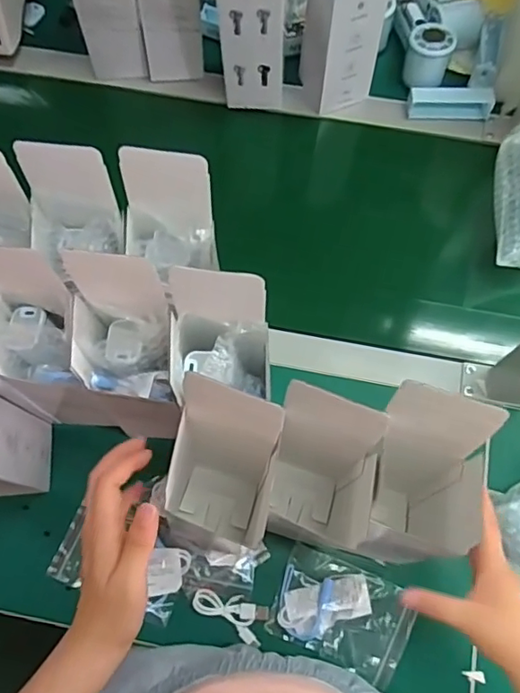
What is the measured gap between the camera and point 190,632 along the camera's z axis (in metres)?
0.51

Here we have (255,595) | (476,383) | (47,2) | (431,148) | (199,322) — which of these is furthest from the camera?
(431,148)

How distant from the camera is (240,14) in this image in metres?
0.61

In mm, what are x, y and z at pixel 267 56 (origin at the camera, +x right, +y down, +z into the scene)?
(8, -337, 661)

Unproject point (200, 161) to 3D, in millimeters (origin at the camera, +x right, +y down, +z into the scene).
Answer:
(-45, -136, 417)

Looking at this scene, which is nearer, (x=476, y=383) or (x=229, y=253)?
(x=476, y=383)

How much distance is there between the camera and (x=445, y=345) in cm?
64.2

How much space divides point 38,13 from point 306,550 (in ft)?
2.58

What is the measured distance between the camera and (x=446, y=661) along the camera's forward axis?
20.06 inches

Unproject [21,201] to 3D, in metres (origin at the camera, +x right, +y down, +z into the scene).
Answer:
(-0.190, -0.115, 0.446)

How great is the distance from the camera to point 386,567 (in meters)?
0.54

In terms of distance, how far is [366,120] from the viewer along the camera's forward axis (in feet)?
2.43

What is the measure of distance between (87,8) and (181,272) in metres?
0.45

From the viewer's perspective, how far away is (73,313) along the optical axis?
16.56 inches

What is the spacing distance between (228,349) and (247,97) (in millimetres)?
429

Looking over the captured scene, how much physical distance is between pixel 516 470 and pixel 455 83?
19.85 inches

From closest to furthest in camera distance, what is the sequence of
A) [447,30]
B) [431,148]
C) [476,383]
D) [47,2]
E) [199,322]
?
[199,322], [476,383], [447,30], [47,2], [431,148]

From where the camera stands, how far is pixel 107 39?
69.2 cm

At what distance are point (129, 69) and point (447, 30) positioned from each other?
0.40 metres

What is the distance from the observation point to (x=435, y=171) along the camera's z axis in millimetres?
930

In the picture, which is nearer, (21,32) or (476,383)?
(476,383)

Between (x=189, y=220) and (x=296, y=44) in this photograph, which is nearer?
(x=189, y=220)

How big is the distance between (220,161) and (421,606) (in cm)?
66.1
